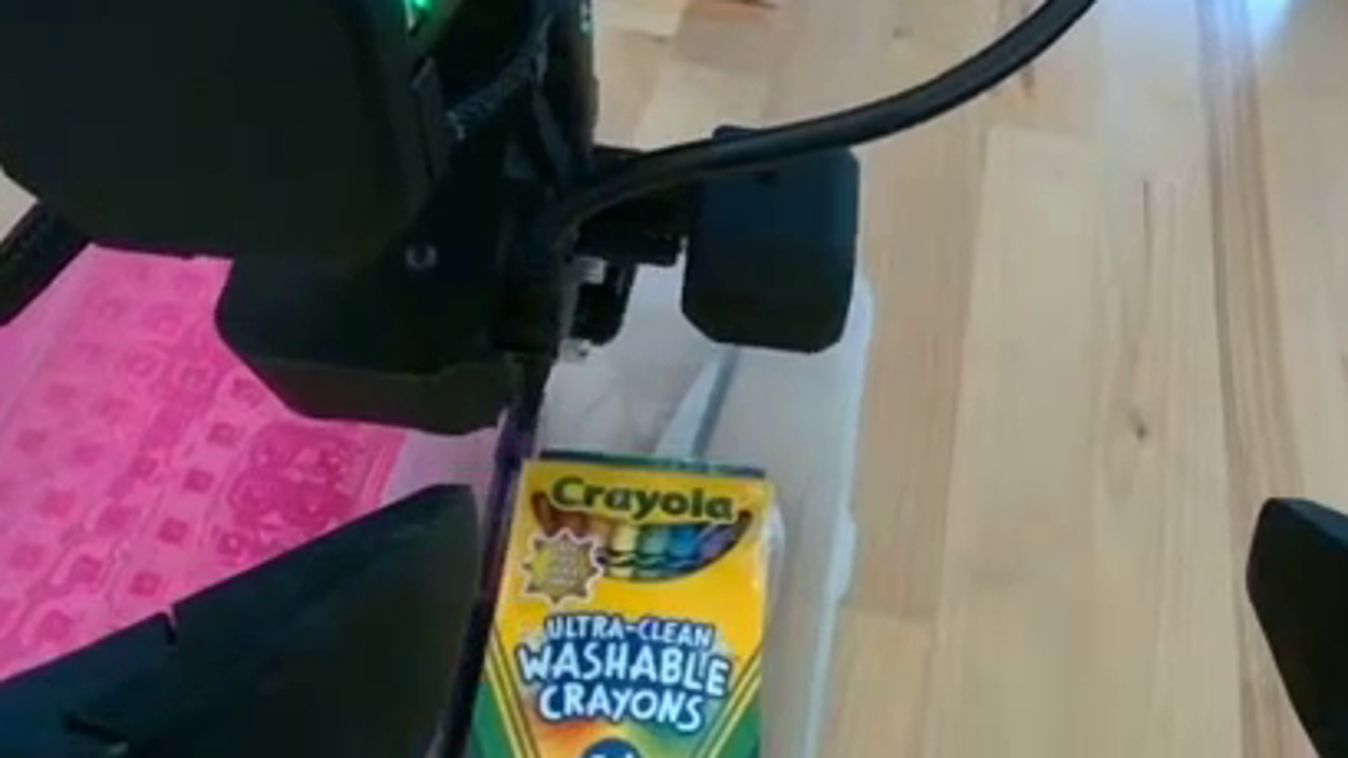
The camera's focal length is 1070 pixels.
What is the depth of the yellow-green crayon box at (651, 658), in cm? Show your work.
Physical span ≈ 7.0 cm
Endpoints: (485, 647), (758, 666)
Apparent span = √((758 − 485)² + (666 − 647)²) = 274 px
Depth = focal length × physical span ÷ apparent span = 1070 × 7.0 ÷ 274 = 27.3 cm
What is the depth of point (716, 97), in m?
0.454
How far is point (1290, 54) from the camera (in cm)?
49.9
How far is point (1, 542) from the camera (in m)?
0.314
